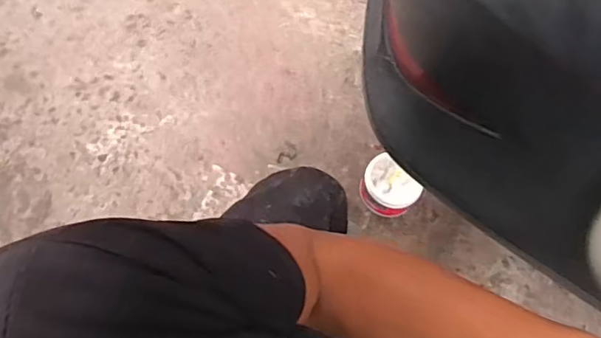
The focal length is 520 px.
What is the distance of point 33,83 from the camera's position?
1019 millimetres

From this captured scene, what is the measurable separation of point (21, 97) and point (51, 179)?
189 mm

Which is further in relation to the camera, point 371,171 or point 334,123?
point 334,123

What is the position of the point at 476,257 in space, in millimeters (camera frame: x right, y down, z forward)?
(321, 161, 944)

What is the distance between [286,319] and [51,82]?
89.6 centimetres

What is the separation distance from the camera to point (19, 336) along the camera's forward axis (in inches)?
7.03

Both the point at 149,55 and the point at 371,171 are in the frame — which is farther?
the point at 149,55

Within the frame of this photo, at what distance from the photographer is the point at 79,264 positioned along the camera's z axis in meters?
0.20

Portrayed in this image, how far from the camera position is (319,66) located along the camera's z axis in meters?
1.11

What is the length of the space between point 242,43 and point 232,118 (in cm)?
17.5

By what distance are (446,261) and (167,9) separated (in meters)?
0.76

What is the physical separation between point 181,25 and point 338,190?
58.4 cm

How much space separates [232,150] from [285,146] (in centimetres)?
10.1

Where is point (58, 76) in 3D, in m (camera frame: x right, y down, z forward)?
(-0.479, -0.183, 1.023)

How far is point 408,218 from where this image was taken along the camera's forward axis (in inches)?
38.39

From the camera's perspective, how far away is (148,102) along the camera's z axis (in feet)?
3.35

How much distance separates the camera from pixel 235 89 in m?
1.03

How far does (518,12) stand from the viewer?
1.028 ft

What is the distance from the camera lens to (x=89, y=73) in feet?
3.43

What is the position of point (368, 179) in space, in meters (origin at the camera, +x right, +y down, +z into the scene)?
(0.124, 0.019, 0.940)

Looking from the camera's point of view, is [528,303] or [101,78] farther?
[101,78]
